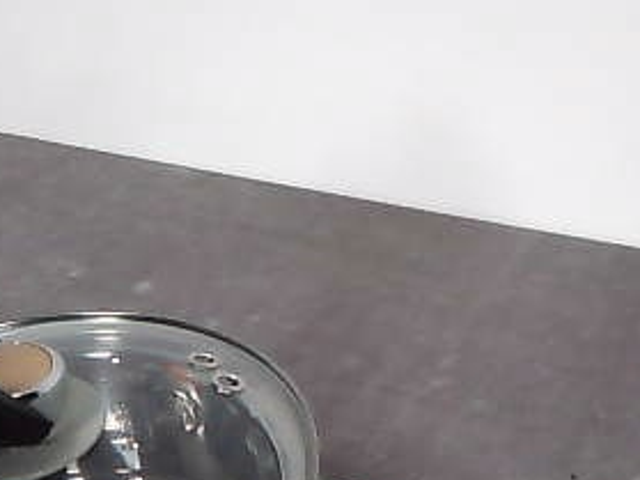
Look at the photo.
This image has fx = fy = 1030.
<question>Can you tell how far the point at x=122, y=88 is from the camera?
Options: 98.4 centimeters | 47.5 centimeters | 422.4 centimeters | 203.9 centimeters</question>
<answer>98.4 centimeters</answer>
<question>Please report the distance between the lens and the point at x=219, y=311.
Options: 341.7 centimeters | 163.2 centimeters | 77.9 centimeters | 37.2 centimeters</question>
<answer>77.9 centimeters</answer>
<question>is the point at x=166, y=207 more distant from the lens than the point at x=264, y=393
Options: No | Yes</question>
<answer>Yes</answer>
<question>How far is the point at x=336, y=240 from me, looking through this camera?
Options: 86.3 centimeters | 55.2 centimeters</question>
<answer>86.3 centimeters</answer>
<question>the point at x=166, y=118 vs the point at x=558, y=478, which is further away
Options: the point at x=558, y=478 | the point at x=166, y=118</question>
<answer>the point at x=166, y=118</answer>
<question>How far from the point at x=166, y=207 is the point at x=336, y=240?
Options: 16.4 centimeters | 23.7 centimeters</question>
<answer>16.4 centimeters</answer>
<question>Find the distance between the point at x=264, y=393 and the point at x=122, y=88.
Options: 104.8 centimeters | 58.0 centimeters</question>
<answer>58.0 centimeters</answer>
